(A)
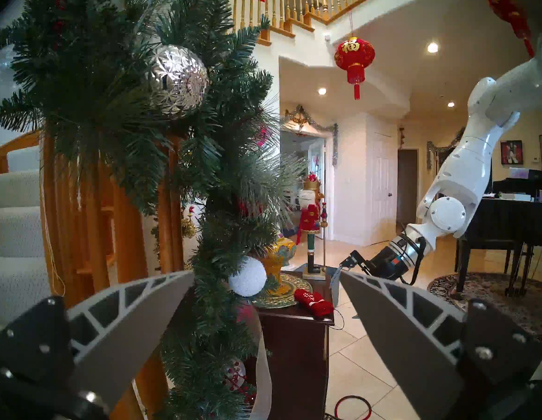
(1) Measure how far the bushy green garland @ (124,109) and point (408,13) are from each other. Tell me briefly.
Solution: It's about 2.754 meters.
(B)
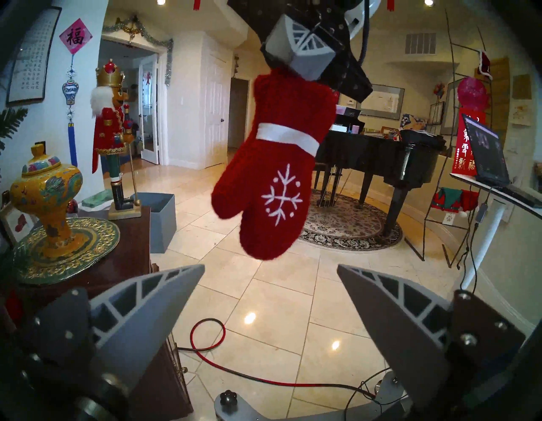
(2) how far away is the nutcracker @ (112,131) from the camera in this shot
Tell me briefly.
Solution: Close to 0.405 meters.
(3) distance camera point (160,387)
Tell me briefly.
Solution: I'd say 0.464 meters.
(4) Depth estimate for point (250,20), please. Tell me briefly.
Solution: 0.152 meters.
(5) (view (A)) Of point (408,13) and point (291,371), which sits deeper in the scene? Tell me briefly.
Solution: I think point (408,13).
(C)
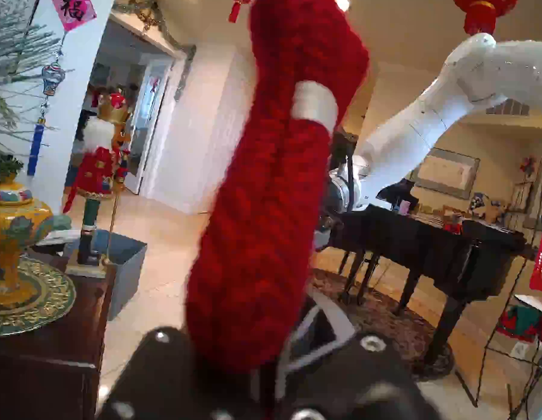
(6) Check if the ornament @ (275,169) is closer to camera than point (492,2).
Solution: Yes
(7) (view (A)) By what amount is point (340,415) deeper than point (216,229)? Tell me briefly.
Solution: 0.544 meters farther.
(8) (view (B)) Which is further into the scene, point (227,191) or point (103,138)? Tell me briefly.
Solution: Point (103,138) lies farther out.
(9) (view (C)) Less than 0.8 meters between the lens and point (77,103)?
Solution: No
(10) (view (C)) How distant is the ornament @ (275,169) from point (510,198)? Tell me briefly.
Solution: They're about 4.242 meters apart.
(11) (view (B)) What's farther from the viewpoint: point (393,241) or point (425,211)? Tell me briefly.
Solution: Point (425,211) is further away.
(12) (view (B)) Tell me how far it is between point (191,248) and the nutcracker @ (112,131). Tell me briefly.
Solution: ~1.239 meters
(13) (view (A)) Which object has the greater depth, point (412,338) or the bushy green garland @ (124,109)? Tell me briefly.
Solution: The bushy green garland @ (124,109), it's more distant.
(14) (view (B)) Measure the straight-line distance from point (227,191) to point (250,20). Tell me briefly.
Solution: Roughly 0.152 meters.
